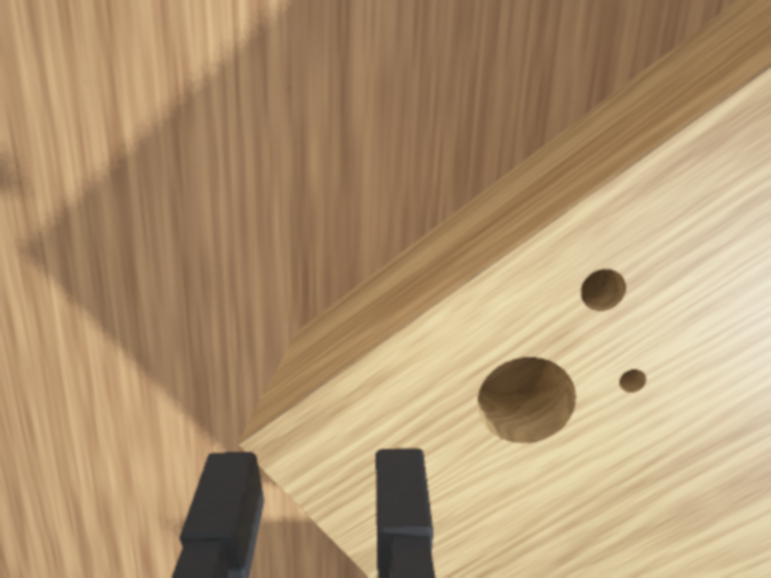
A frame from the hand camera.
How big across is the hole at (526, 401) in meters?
0.023 m
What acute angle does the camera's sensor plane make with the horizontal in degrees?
18°
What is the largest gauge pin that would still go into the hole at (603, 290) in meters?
0.010 m
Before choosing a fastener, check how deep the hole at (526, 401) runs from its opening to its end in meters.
0.025 m
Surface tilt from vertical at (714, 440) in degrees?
90°
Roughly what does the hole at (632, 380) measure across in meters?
0.006 m
